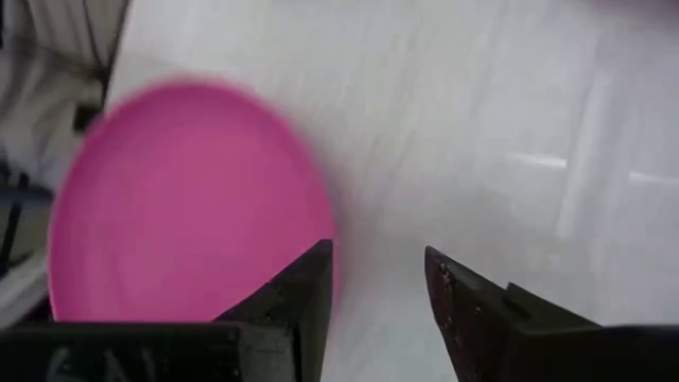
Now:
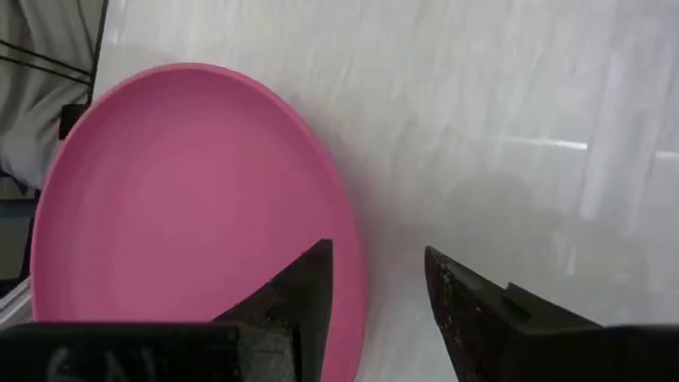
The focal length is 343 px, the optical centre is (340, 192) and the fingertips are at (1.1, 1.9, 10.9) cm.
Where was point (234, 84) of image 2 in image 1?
[236, 100]
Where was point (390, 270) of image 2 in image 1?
[370, 269]
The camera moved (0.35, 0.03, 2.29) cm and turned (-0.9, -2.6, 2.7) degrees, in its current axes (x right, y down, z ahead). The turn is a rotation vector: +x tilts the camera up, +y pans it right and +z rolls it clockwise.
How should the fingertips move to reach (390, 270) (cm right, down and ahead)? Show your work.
Same point in image 1: (370, 269)
Lens distortion: small, but there's too little parallax to triangulate reliably
Depth by eye ~ 12.5 cm
Right of the camera = (x - centre x) * depth / focal length = (390 - 340) * 12.5 / 343 = 1.8 cm
Down from the camera = (y - centre y) * depth / focal length = (270 - 192) * 12.5 / 343 = 2.8 cm
Offset = (right, down, depth) - fingertips = (1.8, 2.8, 12.5) - (1.1, 1.9, 10.9) = (0.7, 0.9, 1.6) cm
Between the fingers? maybe
